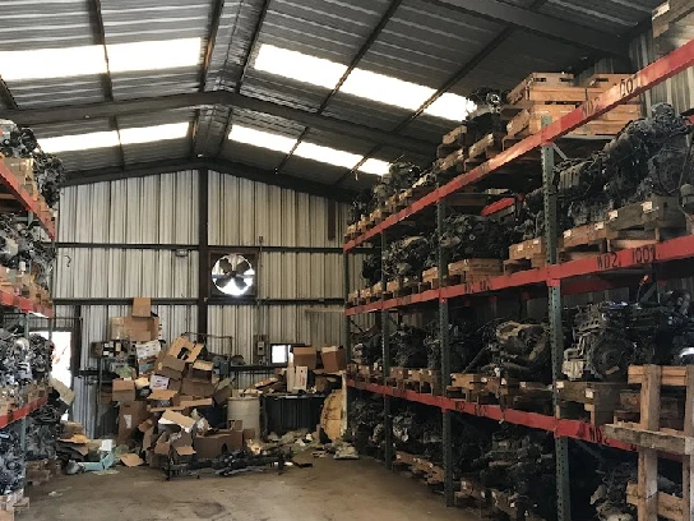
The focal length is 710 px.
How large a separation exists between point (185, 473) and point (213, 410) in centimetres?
405

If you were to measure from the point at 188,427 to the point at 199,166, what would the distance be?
6.97 meters

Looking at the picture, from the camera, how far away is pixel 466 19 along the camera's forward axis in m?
8.24

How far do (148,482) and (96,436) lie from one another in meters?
5.02

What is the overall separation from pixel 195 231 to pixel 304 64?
7049 millimetres

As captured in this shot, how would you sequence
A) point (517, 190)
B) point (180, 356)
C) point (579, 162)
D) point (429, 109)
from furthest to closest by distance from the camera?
point (180, 356) > point (429, 109) > point (517, 190) > point (579, 162)

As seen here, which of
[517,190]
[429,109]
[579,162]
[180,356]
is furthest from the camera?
[180,356]

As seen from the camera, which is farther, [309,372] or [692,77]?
[309,372]

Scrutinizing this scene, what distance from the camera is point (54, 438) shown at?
11308 mm

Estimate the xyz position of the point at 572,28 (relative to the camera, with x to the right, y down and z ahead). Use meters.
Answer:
(2.54, -2.62, 7.87)

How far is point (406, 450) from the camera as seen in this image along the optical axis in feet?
34.6

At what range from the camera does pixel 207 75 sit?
38.5ft

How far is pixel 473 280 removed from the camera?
7.84 metres

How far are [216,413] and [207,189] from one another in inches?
205

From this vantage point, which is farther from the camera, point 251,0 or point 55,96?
point 55,96

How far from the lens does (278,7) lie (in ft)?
29.7

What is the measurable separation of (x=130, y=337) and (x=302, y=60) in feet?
25.7

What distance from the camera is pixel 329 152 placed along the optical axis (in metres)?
14.8

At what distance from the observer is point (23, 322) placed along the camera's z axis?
33.9 ft

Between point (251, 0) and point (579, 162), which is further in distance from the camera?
point (251, 0)

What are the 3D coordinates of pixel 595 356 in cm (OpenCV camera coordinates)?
(187, 73, 529)

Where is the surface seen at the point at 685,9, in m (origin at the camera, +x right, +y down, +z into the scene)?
(2.07, -1.53, 4.22)

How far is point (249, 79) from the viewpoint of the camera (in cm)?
1189
